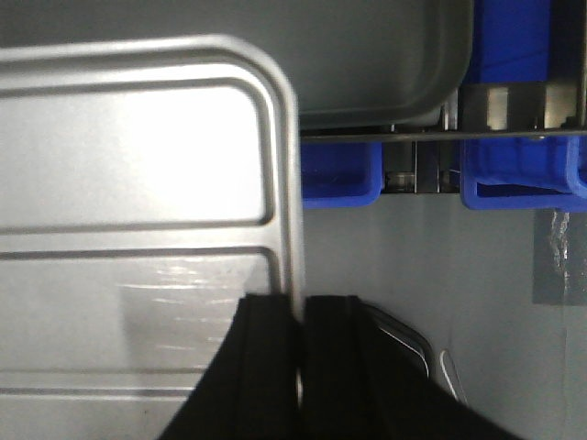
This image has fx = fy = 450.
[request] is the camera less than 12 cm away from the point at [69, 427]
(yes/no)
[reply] No.
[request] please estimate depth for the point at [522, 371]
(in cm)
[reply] 100.5 cm.
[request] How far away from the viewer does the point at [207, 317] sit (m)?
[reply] 0.140 m or so.
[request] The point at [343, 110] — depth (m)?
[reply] Somewhere near 0.256 m.
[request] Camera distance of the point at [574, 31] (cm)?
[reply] 23.5 cm or so.
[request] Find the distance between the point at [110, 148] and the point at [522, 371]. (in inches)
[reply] They're about 43.5 in apart.
